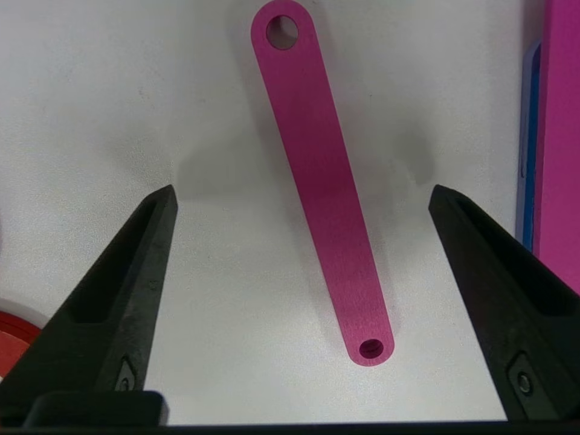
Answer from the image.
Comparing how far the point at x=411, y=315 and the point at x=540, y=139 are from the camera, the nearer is the point at x=540, y=139.
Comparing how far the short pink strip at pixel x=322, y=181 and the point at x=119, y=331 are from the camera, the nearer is the point at x=119, y=331.
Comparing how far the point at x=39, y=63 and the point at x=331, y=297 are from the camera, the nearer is the point at x=39, y=63.
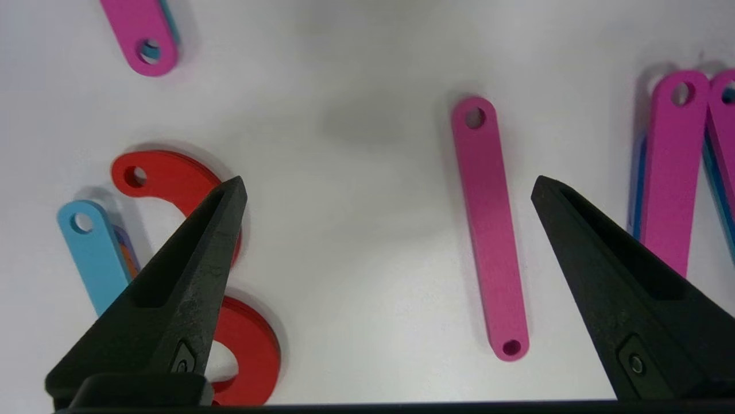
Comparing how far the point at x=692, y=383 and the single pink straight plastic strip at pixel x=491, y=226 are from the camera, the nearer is the point at x=692, y=383.
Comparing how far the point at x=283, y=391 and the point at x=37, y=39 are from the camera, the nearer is the point at x=37, y=39.
